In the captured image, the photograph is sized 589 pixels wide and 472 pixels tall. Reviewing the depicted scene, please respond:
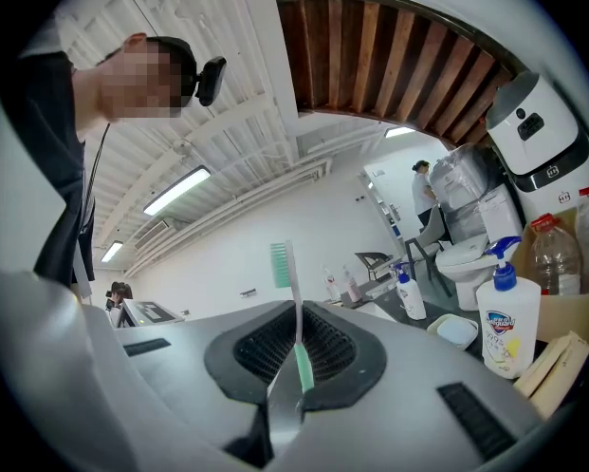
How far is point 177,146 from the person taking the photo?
1062 mm

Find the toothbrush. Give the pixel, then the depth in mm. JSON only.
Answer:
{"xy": [299, 324], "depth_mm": 99}

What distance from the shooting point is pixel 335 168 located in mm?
2694

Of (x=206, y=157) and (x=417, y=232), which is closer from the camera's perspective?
(x=206, y=157)

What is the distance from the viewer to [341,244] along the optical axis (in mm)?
2429

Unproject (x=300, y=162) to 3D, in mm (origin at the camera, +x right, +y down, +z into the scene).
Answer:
(86, -1171, 2146)

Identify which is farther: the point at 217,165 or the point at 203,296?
the point at 203,296

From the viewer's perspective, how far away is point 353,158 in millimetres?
2676

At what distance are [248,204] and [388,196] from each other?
263.9 cm

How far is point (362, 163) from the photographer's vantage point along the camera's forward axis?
2626 millimetres

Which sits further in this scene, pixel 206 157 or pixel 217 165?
pixel 217 165

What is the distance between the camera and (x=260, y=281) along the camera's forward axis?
2.536 m

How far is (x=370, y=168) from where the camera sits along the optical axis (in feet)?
8.113

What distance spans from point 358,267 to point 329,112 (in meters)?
2.330

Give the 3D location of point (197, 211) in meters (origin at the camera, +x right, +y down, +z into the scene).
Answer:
(-1.976, -0.493, 2.611)

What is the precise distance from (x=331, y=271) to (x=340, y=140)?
2.170 metres

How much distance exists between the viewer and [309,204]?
103.79 inches

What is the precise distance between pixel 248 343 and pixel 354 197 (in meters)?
2.844
